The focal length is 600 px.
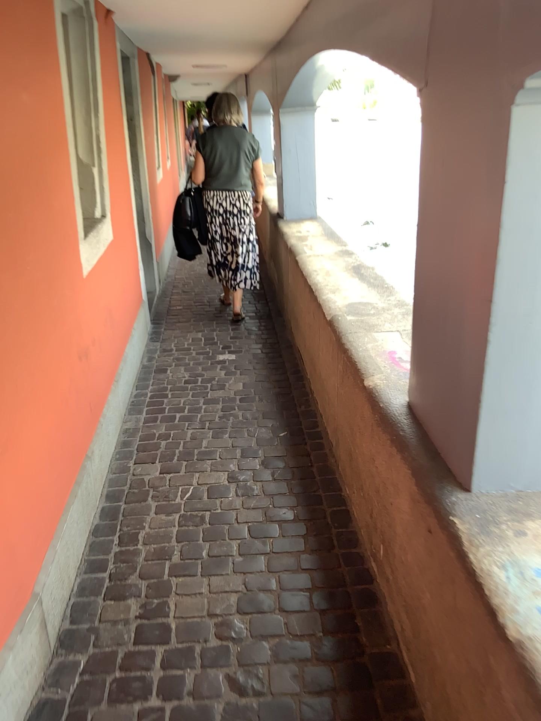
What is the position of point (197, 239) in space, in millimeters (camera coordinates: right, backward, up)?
(-558, -4621, 877)

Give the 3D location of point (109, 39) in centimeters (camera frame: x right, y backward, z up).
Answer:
(-86, -321, 169)

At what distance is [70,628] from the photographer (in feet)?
5.83

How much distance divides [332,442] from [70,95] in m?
1.80

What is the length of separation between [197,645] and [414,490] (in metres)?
0.78

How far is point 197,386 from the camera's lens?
3451 millimetres

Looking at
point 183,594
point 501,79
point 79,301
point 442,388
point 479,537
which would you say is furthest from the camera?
point 79,301

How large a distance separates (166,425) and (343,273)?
4.17ft

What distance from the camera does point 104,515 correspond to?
231 centimetres

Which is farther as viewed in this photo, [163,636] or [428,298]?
[163,636]

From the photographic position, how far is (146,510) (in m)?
2.34

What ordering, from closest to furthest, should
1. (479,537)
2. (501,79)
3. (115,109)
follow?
(501,79)
(479,537)
(115,109)

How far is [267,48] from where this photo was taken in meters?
4.48

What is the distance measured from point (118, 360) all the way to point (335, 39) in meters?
1.77

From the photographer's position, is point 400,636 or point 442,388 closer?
point 442,388

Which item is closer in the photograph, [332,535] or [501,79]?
[501,79]

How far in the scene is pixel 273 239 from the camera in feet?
15.8

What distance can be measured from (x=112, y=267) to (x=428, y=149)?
203 centimetres

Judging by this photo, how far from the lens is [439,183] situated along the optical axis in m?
1.39

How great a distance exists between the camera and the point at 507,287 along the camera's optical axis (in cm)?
118

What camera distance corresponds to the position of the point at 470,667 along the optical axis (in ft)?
3.78

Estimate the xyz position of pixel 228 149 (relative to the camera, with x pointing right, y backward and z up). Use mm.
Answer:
(-298, -4328, 1476)

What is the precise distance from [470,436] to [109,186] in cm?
246
